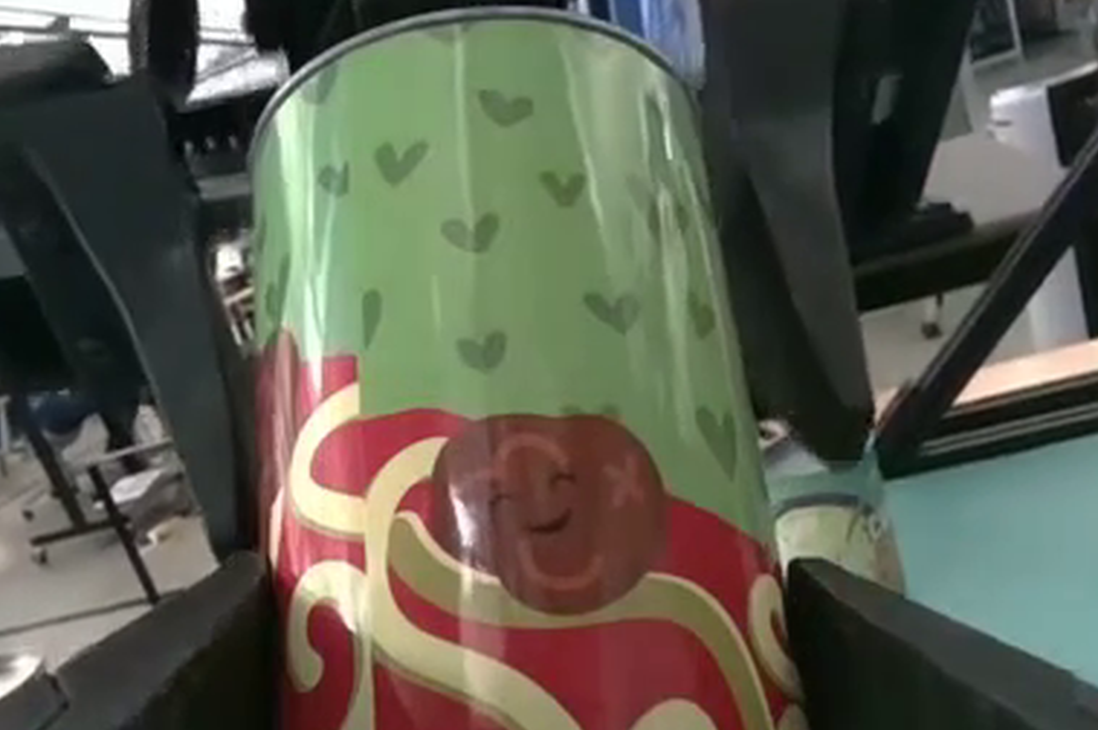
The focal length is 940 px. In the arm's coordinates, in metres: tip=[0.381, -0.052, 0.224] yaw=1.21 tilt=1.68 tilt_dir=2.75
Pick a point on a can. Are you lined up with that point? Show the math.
Can: at (514, 499)
Where the gripper would land if lowered vertically: (535, 597)
Error right in the image: about 0.001 m
Error up in the image: about -0.017 m, after correcting for the viewing angle (in raw pixels, the point is above the landing spot)
Image right, in the arm's axes = (cos(yaw), sin(yaw)) = (cos(1.21), sin(1.21)) = (0.353, 0.936)
Image up, in the arm's axes = (-sin(yaw), cos(yaw)) = (-0.936, 0.353)
Move = error right * image right + error up * image up = 0.001 * (0.353, 0.936) + (-0.017) * (-0.936, 0.353) = (0.016, -0.005) m
Target = tip + move = (0.381, -0.052) + (0.016, -0.005) = (0.397, -0.057) m
Distance to move = sqrt(0.016^2 + (-0.005)^2) = 0.017 m
Lined up (within 0.02 m)? 0.017 < 0.02, so yes
